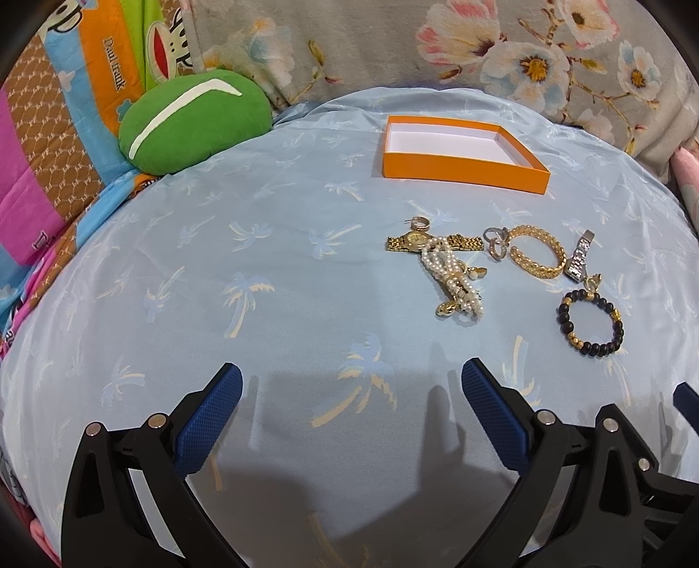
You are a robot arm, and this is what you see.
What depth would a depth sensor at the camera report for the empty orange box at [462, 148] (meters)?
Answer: around 0.352 metres
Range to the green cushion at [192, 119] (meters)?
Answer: around 0.396 metres
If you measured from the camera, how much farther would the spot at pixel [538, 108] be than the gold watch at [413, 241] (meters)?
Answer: around 0.203 metres
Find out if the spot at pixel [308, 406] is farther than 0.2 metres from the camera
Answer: no
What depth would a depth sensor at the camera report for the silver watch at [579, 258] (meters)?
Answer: around 0.169 metres
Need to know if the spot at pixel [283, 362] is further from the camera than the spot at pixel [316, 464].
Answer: yes
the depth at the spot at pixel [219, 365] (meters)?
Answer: around 0.143 metres
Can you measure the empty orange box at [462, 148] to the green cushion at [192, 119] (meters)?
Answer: around 0.506 metres
